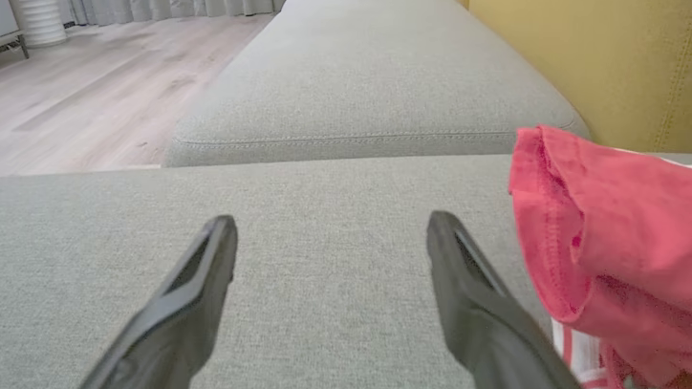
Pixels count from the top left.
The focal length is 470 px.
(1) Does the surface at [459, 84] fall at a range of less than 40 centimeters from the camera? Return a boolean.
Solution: false
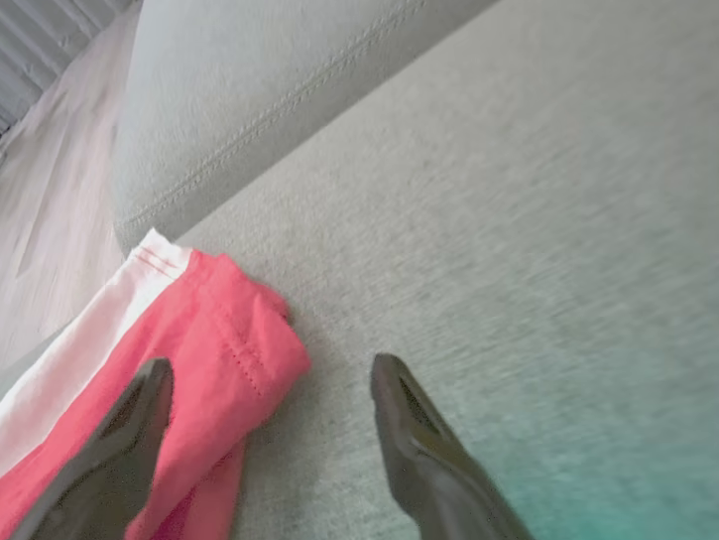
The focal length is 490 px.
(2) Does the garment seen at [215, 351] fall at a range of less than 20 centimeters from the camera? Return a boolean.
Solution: true
